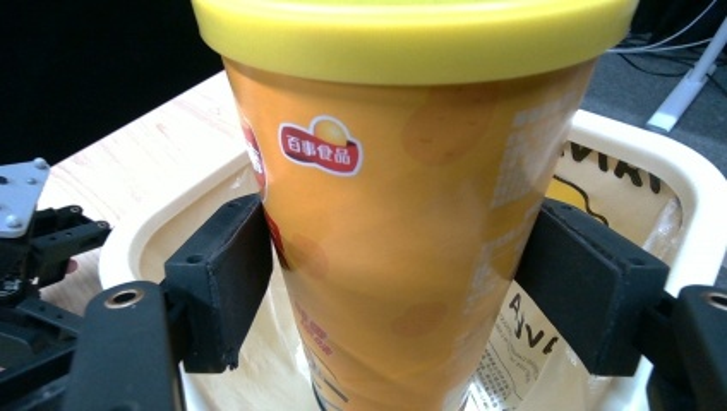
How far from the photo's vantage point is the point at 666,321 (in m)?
0.065

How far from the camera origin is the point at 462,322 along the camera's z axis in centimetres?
8.2

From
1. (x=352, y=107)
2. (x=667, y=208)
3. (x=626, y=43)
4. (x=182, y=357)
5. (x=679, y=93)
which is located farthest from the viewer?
(x=626, y=43)

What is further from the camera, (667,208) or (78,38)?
(78,38)

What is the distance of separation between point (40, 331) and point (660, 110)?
1614mm

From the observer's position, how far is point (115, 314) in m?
0.061

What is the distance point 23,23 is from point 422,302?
128.6cm

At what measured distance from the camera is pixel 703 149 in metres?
1.148

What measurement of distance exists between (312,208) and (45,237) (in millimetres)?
273

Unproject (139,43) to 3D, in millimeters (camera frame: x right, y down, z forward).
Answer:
(-670, -486, 1111)

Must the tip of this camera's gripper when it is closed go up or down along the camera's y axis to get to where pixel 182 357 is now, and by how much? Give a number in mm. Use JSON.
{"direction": "down", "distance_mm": 22}

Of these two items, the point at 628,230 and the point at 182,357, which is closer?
the point at 182,357

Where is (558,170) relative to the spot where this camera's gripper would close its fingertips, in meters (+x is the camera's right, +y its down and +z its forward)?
(0.073, -0.021, 0.044)

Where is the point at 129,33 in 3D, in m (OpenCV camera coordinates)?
(-0.681, -0.502, 1.079)

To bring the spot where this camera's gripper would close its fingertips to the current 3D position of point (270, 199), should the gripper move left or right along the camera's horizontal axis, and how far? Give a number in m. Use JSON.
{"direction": "left", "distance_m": 0.027}

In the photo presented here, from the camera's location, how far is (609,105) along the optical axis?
1.338 m

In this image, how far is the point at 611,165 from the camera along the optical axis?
138 mm

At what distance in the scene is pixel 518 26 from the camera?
0.135ft

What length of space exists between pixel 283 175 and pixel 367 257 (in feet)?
0.068

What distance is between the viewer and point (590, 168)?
145 millimetres

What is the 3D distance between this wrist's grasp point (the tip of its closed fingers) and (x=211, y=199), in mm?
87

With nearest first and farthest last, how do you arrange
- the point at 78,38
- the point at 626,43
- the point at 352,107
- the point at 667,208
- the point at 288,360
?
the point at 352,107 → the point at 667,208 → the point at 288,360 → the point at 78,38 → the point at 626,43

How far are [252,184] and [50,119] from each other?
1242 mm

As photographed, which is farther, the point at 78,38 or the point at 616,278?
the point at 78,38

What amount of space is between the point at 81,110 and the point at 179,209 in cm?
124.7

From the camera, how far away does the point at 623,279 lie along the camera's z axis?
0.067 m

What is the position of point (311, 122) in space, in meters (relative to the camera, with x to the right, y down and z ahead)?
(-0.007, -0.012, 0.053)
